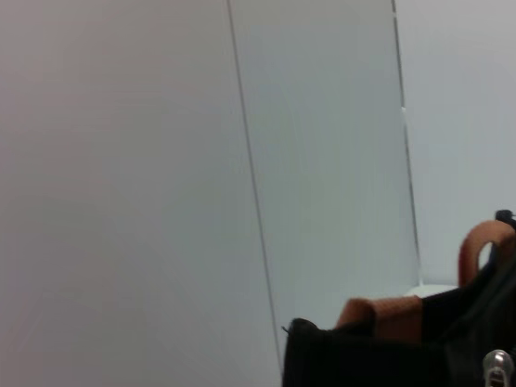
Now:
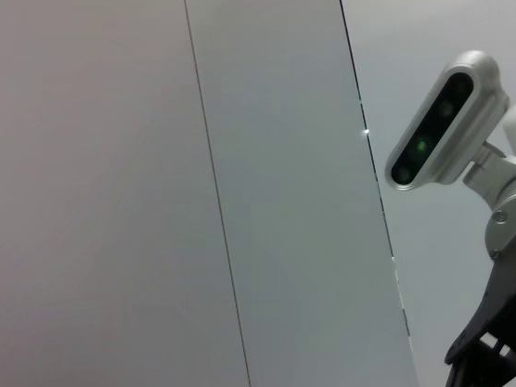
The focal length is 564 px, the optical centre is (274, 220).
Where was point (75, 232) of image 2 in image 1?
[74, 35]
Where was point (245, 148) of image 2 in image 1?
out of view
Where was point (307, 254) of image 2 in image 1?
[318, 88]
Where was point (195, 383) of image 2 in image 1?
[202, 211]
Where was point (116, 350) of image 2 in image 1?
[123, 170]
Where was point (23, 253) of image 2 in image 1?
[19, 54]
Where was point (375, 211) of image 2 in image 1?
[389, 46]
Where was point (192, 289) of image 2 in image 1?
[200, 113]
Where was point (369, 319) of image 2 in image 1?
[373, 162]
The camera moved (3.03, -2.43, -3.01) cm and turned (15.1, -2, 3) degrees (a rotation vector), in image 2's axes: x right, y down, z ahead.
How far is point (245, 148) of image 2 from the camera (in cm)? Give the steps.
In image 1: out of view, so can't triangulate
Estimated depth ≈ 67.2 cm
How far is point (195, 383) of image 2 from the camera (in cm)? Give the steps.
In image 1: (202, 211)
Lens distortion: small
With the camera's turn undone = (202, 211) rotated by (-15.1, 2, -3) degrees = (224, 366)
Shift in x = 224 − 195 = 29 px
Pixels from centre = 224 − 274 = -50 px
Depth = (focal length × move right − pixels from centre × move ahead) ÷ shift = (564 × 3.03 − (-50) × (-3.01)) ÷ 29 = (1708.92 − 150.5) ÷ 29 = 1558.42 ÷ 29 = 53.7 cm
